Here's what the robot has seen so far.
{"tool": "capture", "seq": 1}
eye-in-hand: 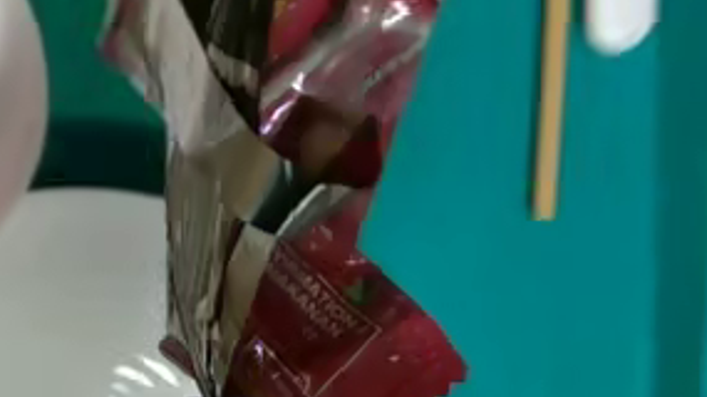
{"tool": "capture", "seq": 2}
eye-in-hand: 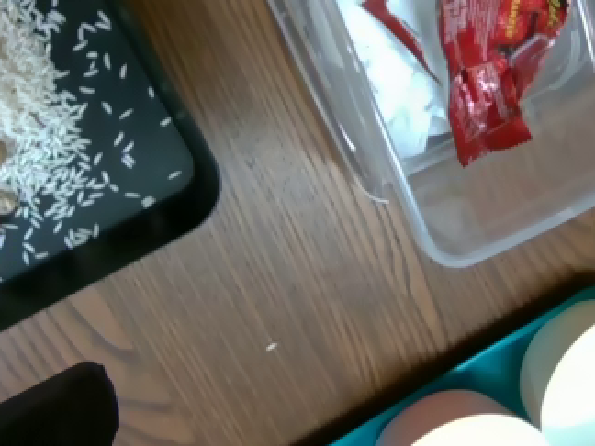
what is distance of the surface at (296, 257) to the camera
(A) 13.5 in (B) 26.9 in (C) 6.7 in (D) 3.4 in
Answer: (A)
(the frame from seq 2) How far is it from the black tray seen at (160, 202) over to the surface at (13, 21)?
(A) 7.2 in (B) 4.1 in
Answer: (B)
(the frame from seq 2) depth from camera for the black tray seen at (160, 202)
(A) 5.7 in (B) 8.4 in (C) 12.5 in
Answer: (C)
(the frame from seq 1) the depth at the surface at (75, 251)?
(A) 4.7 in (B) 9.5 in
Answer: (B)
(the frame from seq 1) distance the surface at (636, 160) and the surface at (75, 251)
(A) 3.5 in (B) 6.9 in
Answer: (B)
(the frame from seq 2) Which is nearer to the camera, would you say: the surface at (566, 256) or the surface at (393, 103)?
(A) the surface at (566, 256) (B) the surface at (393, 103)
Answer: (B)
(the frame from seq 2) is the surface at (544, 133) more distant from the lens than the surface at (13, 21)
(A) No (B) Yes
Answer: (B)
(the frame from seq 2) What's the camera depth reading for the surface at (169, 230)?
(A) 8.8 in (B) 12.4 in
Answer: (B)
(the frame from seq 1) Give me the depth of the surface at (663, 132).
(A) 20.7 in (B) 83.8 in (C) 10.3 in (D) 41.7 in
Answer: (C)
